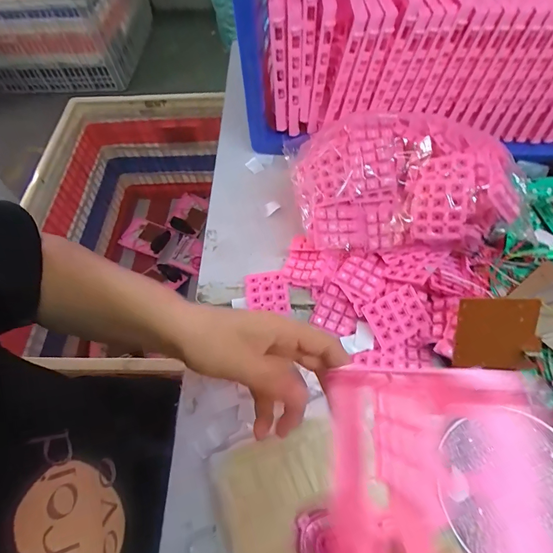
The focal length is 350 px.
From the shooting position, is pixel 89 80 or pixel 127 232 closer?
pixel 127 232

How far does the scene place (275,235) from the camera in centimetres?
46.5

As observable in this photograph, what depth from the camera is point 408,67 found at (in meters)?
0.43

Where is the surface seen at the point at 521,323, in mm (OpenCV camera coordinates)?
(224, 43, 319)

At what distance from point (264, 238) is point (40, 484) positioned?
1.097 feet

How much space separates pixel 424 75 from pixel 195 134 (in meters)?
0.82

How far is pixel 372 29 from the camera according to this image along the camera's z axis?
0.39 m

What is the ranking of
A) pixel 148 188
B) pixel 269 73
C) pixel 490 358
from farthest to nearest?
pixel 148 188 > pixel 269 73 > pixel 490 358

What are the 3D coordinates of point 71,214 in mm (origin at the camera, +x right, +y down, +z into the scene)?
(-597, -180, 1017)

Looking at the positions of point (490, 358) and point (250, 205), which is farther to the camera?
point (250, 205)

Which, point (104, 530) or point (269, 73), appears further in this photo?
point (269, 73)

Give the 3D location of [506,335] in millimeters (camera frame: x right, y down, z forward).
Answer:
(216, 55, 327)

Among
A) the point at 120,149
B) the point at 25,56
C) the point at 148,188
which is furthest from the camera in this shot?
the point at 25,56

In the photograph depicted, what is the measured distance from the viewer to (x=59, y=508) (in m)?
0.21

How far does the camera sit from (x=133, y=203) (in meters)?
1.33

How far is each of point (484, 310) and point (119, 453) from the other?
0.39m

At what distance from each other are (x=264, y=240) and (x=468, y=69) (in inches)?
12.89

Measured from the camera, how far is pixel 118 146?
1178 mm

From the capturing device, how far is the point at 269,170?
1.732ft

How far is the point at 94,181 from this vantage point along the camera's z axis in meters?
1.14

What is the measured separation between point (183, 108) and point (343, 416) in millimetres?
1027

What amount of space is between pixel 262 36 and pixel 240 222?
0.774ft

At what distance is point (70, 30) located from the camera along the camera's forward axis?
1392 mm
